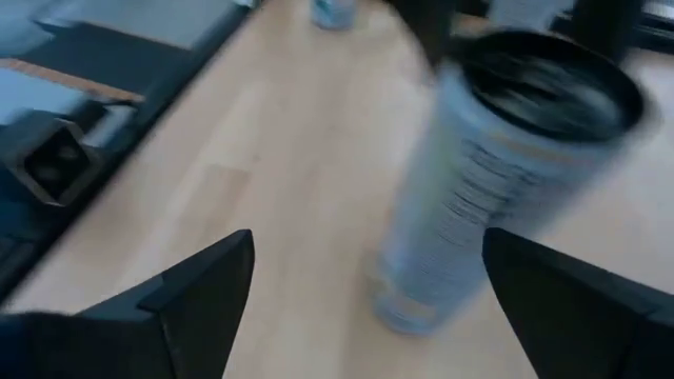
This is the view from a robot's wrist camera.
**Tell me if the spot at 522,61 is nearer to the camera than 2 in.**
no

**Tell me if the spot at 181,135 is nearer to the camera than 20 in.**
yes

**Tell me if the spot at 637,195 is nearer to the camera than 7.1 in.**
no

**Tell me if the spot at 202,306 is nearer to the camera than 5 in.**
yes

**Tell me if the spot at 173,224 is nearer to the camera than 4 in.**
no

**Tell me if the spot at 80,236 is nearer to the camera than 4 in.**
no

